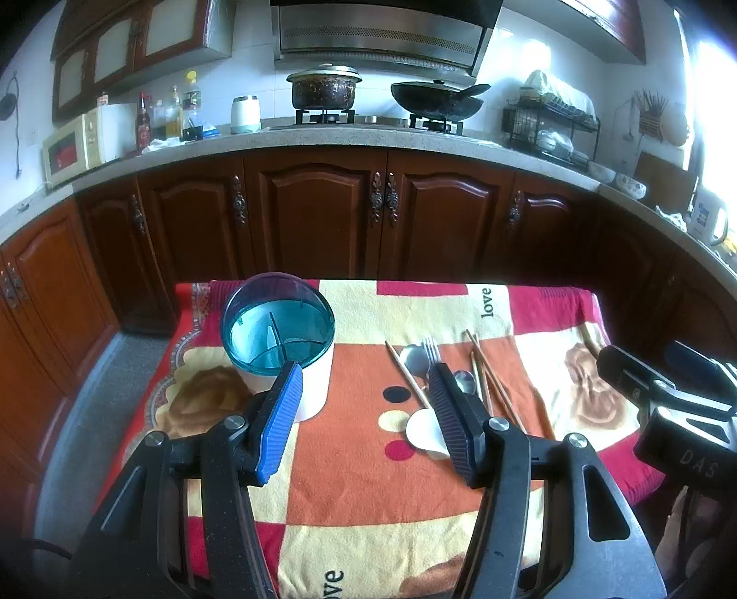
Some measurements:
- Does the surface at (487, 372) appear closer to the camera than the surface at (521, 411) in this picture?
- no
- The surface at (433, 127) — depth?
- 34.2 inches
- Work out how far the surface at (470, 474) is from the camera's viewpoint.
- 2.6 inches
